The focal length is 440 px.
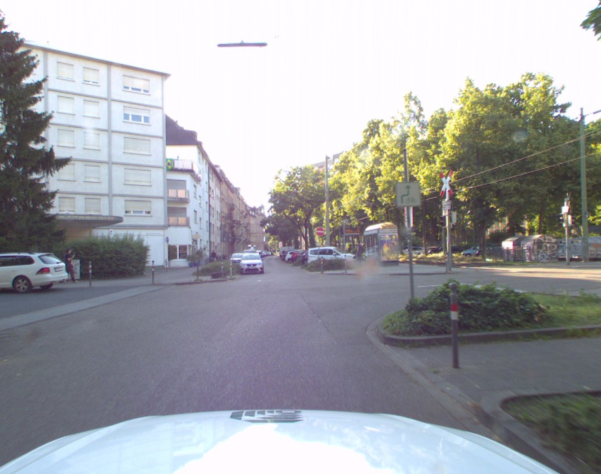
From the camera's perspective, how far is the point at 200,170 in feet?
170

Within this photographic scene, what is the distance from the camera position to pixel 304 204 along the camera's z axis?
5074 cm

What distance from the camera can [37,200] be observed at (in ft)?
69.9

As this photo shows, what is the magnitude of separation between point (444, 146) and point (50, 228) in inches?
1256

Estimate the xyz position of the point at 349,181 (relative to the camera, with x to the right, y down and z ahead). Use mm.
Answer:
(6770, -8090, 65296)

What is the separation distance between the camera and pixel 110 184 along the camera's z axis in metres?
38.2

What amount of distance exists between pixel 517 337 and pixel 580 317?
185cm

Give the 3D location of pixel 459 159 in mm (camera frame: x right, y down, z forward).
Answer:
(11914, -5813, 34836)

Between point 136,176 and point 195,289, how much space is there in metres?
26.9

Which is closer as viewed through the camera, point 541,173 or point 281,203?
point 541,173

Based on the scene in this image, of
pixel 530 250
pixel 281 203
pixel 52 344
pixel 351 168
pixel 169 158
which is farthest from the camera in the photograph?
pixel 351 168

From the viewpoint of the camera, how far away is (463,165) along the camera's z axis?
3521 centimetres

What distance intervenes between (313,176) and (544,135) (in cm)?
2353

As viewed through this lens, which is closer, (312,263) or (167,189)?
(312,263)

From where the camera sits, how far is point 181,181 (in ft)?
153

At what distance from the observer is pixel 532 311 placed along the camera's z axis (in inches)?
289

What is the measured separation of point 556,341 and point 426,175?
32553 mm

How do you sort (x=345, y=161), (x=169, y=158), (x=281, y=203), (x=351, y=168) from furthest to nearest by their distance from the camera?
(x=345, y=161) → (x=351, y=168) → (x=281, y=203) → (x=169, y=158)

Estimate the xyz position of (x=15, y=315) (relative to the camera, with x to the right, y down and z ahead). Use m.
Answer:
(-7.12, 1.93, 10.15)

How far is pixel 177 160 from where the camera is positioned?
49.3m

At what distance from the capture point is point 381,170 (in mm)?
54328

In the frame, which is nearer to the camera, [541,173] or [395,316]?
[395,316]

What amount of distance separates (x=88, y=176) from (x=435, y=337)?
37607 millimetres
